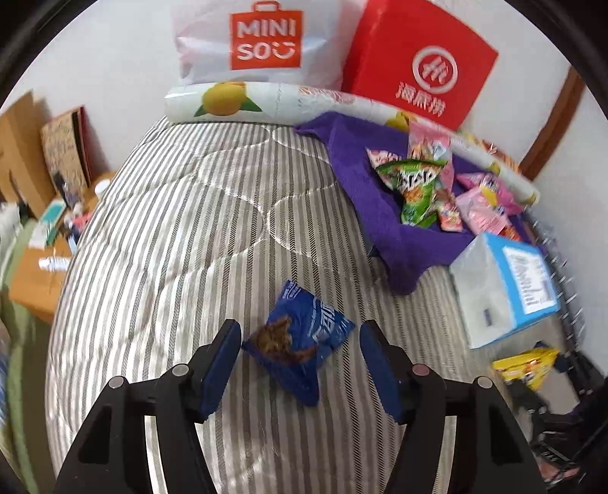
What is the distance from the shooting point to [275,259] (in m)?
0.170

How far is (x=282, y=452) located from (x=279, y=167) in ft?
0.796

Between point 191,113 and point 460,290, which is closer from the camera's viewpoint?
point 460,290

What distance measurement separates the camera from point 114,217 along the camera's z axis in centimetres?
15.9

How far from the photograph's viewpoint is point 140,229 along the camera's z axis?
159mm

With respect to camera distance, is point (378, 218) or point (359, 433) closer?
point (359, 433)

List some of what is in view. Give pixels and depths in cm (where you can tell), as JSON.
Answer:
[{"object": "lemon-print roll", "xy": [228, 100], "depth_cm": 23.9}, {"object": "red paper bag", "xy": [419, 63]}, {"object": "striped bed cover", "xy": [182, 235], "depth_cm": 16.5}, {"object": "cluttered bedside table", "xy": [33, 288]}, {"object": "blue snack packet", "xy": [300, 342], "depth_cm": 12.2}, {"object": "yellow packet", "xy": [525, 364]}]

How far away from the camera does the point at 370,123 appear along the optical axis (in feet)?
0.931

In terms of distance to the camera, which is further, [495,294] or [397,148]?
[397,148]

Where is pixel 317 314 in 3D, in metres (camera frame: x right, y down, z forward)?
(0.008, 0.040, 0.134)

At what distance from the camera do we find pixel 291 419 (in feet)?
0.350

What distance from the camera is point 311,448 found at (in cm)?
9.7

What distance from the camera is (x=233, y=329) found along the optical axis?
0.102 metres

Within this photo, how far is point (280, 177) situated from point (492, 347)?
0.902ft

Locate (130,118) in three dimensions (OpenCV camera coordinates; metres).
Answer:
(-0.378, -0.295, 0.352)

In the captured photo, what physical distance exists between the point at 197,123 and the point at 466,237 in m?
0.345

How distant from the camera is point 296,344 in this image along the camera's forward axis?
0.121 meters

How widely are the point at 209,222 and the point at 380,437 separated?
0.655 feet
